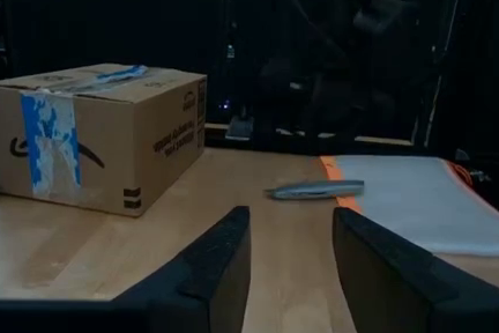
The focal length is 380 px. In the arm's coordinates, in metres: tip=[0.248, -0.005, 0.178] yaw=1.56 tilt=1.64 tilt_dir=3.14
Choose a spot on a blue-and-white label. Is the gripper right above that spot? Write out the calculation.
Blue-and-white label: at (51, 137)
Where the gripper would land: below the picture
Gap right in the picture ≈ -0.255 m
Gap up in the picture ≈ 0.338 m
Picture right, in the arm's axes = (cos(yaw), sin(yaw)) = (cos(1.56), sin(1.56)) = (0.011, 1.000)
Picture up, in the arm's axes = (-sin(yaw), cos(yaw)) = (-1.000, 0.011)
Move = gap right × picture right + gap up × picture up = -0.255 × (0.011, 1.000) + 0.338 × (-1.000, 0.011) = (-0.341, -0.251) m
New position = tip + move = (0.248, -0.005) + (-0.341, -0.251) = (-0.093, -0.256) m
Length of the move = √((-0.341)² + (-0.251)²) = 0.423 m
Lined up (within 0.02 m)? 0.423 ≥ 0.02, so no
